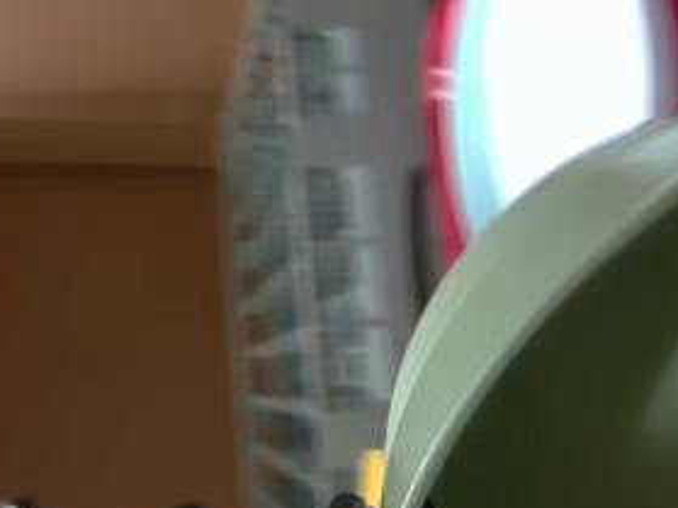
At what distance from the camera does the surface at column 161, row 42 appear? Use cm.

around 91.8 centimeters

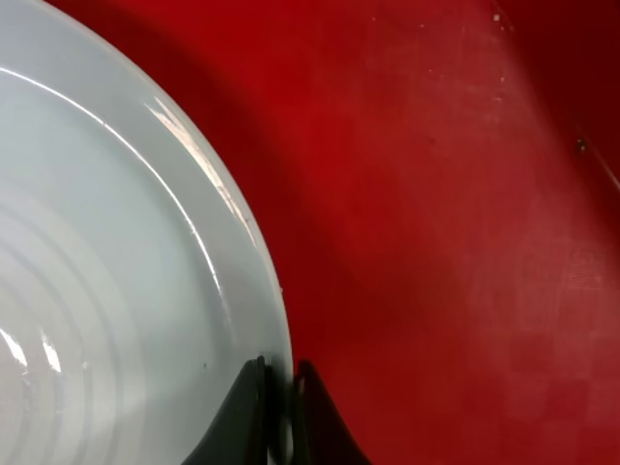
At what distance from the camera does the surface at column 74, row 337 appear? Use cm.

around 9.3 centimeters

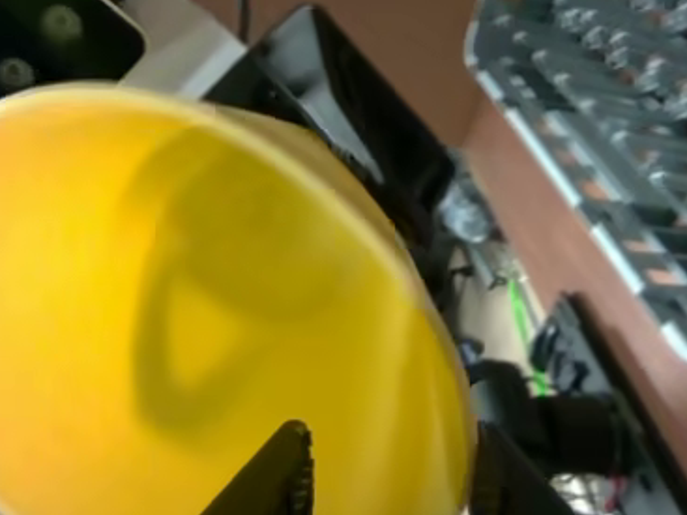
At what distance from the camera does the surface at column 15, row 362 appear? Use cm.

around 12.5 centimeters

